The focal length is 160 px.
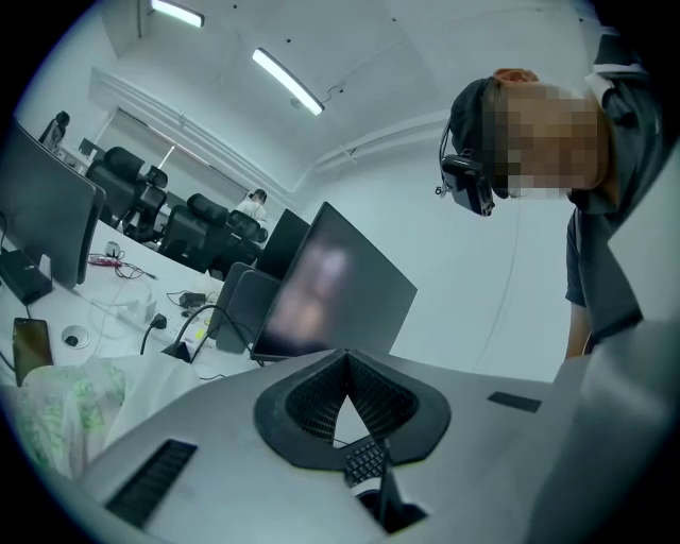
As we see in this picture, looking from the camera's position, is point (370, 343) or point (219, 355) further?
point (370, 343)

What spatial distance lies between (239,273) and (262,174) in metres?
2.578

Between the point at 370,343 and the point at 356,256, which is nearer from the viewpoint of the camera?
the point at 356,256

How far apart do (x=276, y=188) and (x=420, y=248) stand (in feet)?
7.855

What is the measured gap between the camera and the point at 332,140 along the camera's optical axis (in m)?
2.159

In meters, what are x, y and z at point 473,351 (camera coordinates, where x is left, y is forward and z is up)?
(-0.731, 0.682, -0.434)

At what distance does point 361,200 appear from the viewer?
188.9 centimetres

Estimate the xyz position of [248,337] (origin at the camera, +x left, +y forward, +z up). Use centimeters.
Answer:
(23.4, 35.7, -16.4)

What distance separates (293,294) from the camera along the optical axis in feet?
0.976

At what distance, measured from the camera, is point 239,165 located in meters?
1.973

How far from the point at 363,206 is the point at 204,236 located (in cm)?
163.0

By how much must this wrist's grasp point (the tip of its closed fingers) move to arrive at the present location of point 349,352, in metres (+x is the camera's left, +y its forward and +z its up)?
(0.003, -0.010, 0.001)

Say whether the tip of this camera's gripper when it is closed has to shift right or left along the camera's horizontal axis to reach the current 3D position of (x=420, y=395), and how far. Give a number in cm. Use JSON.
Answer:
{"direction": "right", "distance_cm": 2.5}

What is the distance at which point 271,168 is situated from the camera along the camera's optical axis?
2.201 meters

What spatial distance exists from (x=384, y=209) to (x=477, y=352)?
1.454 metres

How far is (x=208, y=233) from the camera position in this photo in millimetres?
1017

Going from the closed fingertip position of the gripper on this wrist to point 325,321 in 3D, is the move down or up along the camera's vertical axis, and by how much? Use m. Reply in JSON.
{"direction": "down", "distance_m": 0.062}

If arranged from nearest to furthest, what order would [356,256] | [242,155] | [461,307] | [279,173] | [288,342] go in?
[288,342] < [356,256] < [461,307] < [242,155] < [279,173]

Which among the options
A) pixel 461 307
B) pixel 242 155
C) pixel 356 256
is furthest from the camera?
pixel 242 155

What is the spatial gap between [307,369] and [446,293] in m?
1.087

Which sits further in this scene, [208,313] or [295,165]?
[295,165]

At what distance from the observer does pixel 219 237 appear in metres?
1.075

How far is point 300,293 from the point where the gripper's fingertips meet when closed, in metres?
0.215

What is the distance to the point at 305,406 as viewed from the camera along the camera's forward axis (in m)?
0.063

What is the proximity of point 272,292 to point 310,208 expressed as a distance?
2.641m

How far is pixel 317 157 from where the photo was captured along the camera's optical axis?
8.318ft

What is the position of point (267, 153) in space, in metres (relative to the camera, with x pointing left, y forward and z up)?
(1.171, 2.076, 1.903)
